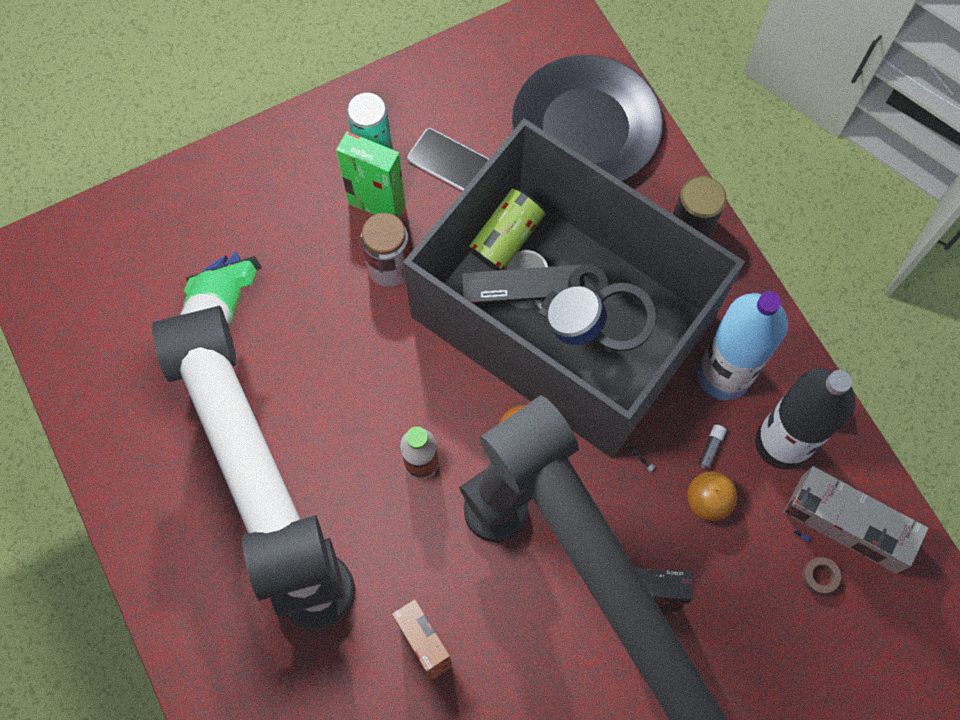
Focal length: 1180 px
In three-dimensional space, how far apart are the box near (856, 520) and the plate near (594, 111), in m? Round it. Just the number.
0.8

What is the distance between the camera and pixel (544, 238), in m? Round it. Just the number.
2.0

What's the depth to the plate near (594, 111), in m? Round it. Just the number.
2.1

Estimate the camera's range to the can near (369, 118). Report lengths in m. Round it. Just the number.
1.9

